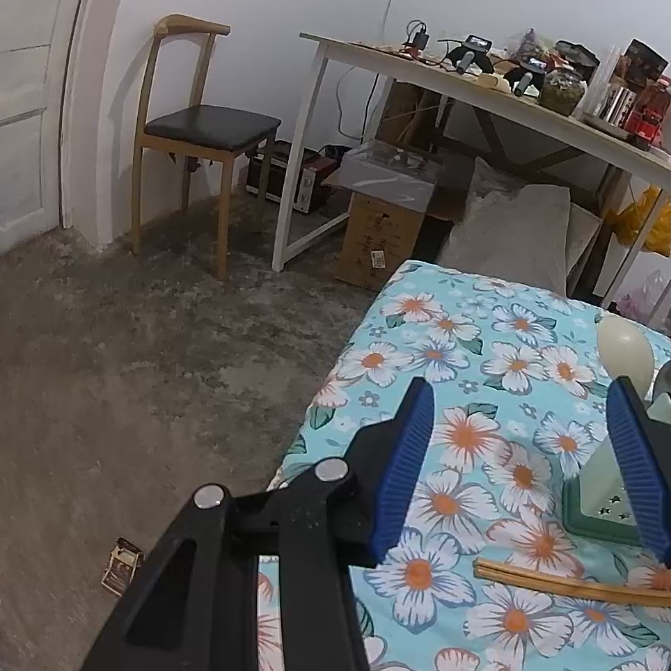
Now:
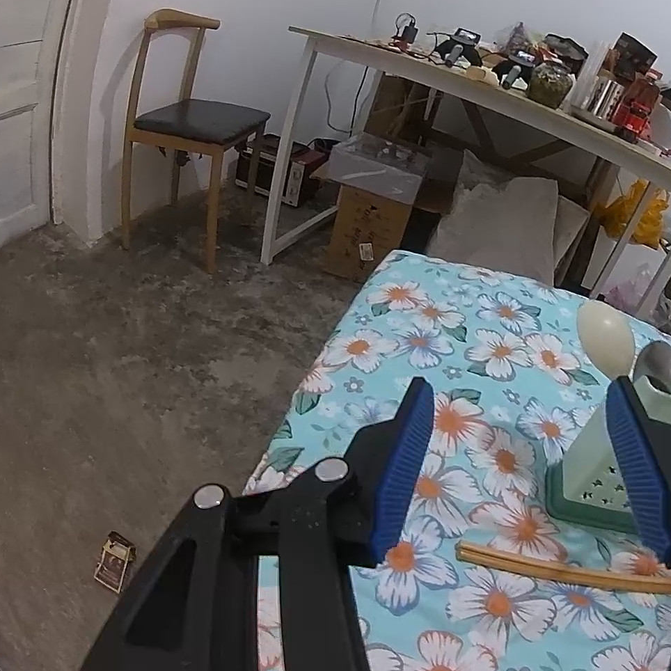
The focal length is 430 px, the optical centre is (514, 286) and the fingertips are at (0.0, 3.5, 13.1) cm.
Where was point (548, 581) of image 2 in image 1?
[565, 597]
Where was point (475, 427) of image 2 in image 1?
[492, 442]
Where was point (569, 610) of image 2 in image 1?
[586, 626]
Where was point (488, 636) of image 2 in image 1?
[505, 653]
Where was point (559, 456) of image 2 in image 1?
[576, 470]
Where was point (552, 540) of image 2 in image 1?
[569, 556]
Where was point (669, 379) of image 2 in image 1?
out of view
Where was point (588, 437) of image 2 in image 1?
[605, 451]
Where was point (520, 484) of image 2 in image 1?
[537, 500]
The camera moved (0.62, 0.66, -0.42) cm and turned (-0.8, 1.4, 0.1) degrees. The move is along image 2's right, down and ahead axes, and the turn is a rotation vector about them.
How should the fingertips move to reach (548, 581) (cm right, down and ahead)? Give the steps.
Match in image 1: (565, 597)
Lens distortion: too large to triangulate
Depth by eye ≈ 24.4 cm
Right of the camera ≈ 2.3 cm
Down from the camera ≈ 20.3 cm
From the fingertips = (right, down, depth) - fingertips = (2.3, 20.3, 24.4) - (0.0, 3.5, 13.1) = (2.3, 16.8, 11.3) cm
Between the fingers? no
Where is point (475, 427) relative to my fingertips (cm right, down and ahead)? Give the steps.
Match in image 1: (492, 442)
Lens distortion: small
Without the rotation = (492, 442) rotated by (0.8, -1.4, -0.1) degrees = (482, 436)
Parallax in y = 436 - 427 = 9 px, too small to triangulate
Depth by eye ≈ 33.7 cm
Right of the camera ≈ -3.2 cm
Down from the camera ≈ 11.5 cm
From the fingertips = (right, down, depth) - fingertips = (-3.2, 11.5, 33.7) - (0.0, 3.5, 13.1) = (-3.2, 8.0, 20.6) cm
Between the fingers? no
